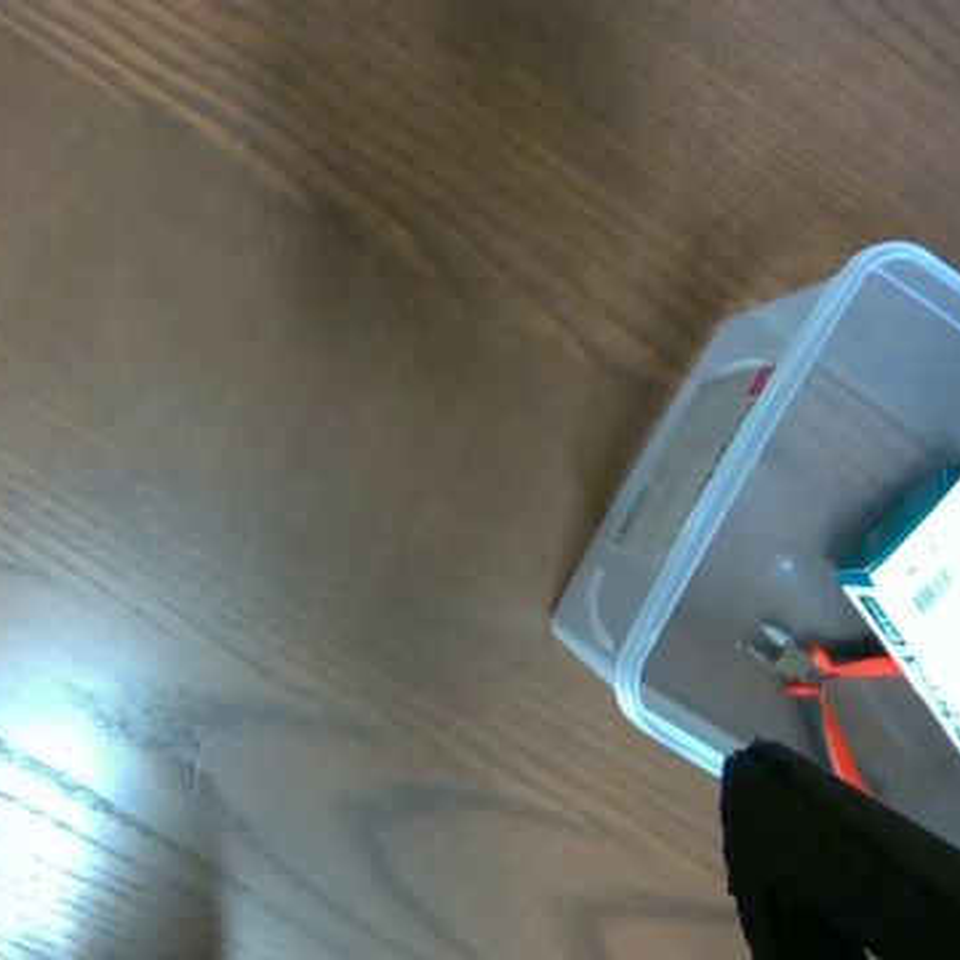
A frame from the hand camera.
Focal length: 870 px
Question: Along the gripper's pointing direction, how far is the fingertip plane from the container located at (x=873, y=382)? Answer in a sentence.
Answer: The forward distance from the fingertips along the approach axis to the container located at (x=873, y=382) is 29.6cm.

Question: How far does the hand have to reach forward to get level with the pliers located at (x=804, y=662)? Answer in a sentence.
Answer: In the pointing direction, the distance still to close between the jaws and the pliers located at (x=804, y=662) is 24.3cm.

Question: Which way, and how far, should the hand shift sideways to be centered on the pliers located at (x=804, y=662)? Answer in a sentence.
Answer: The left-right offset of the pliers located at (x=804, y=662) with respect to the end effector is 20.3cm to the right.

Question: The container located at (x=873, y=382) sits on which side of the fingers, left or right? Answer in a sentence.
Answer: For alignment with the container located at (x=873, y=382), the direction of travel is right.

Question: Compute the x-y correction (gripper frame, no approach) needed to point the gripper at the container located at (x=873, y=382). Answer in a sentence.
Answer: To line the gripper up with the container located at (x=873, y=382) in its own frame, it should move 23.3cm to the right and 5.8cm down.

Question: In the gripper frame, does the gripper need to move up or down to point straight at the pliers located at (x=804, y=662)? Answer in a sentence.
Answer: In the gripper frame, pointing straight at the pliers located at (x=804, y=662) requires the gripper to move down.

